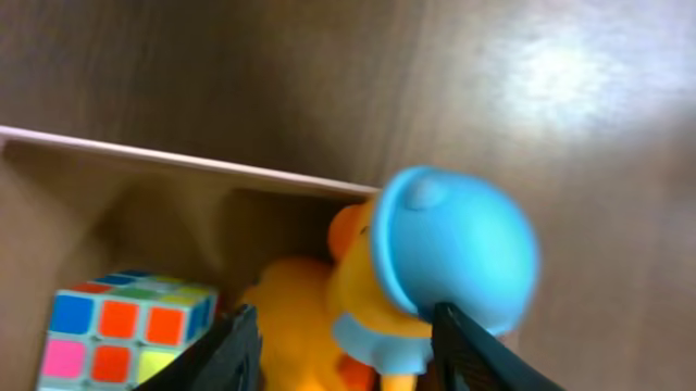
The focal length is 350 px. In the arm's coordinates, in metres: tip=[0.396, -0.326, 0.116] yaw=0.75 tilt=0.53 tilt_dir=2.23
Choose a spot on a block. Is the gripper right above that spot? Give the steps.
Block: pixel (63, 352)
Going straight down, the gripper lands at: (335, 265)
Gap right in the image ≈ -0.117 m
Gap up in the image ≈ -0.030 m
Image right, in the arm's axes = (cos(yaw), sin(yaw)) = (cos(0.75), sin(0.75)) = (0.732, 0.682)
Image up, in the arm's axes = (-sin(yaw), cos(yaw)) = (-0.682, 0.732)
Move = gap right × image right + gap up × image up = -0.117 × (0.732, 0.682) + (-0.030) × (-0.682, 0.732) = (-0.065, -0.102) m
Goal = tip + move = (0.396, -0.326) + (-0.065, -0.102) = (0.331, -0.428) m
Distance to move = √((-0.065)² + (-0.102)²) = 0.121 m
Lined up (within 0.02 m)? 0.121 ≥ 0.02, so no
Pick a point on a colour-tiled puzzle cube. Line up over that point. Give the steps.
Colour-tiled puzzle cube: pixel (134, 315)
Going straight down, the gripper lands at: (335, 265)
Gap right in the image ≈ -0.088 m
Gap up in the image ≈ -0.015 m
Image right, in the arm's axes = (cos(yaw), sin(yaw)) = (cos(0.75), sin(0.75)) = (0.732, 0.682)
Image up, in the arm's axes = (-sin(yaw), cos(yaw)) = (-0.682, 0.732)
Move = gap right × image right + gap up × image up = -0.088 × (0.732, 0.682) + (-0.015) × (-0.682, 0.732) = (-0.054, -0.071) m
Goal = tip + move = (0.396, -0.326) + (-0.054, -0.071) = (0.342, -0.397) m
Distance to move = √((-0.054)² + (-0.071)²) = 0.089 m
Lined up already (within 0.02 m)? 0.089 ≥ 0.02, so no
